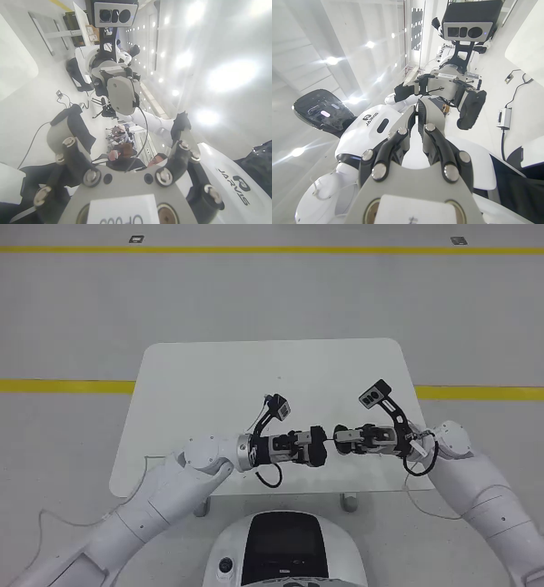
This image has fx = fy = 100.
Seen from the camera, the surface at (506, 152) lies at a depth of 1.1 meters.
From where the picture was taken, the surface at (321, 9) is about 3.1 meters away.
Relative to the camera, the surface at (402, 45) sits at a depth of 6.7 meters.
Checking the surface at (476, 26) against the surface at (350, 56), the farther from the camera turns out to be the surface at (350, 56).
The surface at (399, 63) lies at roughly 6.8 meters from the camera.
